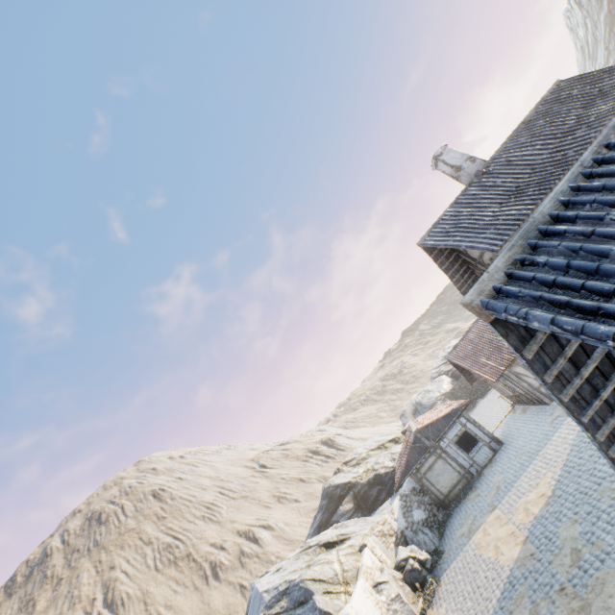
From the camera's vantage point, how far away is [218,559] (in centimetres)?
4272

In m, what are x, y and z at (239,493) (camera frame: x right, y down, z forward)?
(-12.87, 35.32, 58.41)

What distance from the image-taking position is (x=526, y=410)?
69.2 feet

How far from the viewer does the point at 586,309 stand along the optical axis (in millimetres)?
2316

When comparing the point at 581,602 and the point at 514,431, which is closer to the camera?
the point at 581,602

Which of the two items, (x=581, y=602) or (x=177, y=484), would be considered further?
(x=177, y=484)

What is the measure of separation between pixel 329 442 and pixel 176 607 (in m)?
34.9

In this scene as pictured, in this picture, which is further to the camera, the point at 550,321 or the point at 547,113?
the point at 547,113

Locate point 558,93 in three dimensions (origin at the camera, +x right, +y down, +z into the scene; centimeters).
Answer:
(1123, -956, 1374)

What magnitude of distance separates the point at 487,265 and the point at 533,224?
11.8 m

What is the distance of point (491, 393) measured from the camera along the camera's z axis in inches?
1331

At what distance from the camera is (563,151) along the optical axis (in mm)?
11398

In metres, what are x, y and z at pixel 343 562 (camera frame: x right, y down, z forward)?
(2.00, 14.13, 17.03)

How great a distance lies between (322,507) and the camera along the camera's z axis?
3266 centimetres

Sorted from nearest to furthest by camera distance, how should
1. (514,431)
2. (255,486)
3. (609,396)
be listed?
(609,396)
(514,431)
(255,486)

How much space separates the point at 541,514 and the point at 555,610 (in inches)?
161

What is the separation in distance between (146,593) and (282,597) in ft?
132

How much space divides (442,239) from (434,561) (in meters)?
16.8

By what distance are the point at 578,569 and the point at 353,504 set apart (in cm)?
2523

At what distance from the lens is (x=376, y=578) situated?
15.1 m

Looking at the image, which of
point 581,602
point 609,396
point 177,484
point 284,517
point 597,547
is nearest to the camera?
point 609,396

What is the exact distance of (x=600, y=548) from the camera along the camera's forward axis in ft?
28.3

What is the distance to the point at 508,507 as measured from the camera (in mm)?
14188
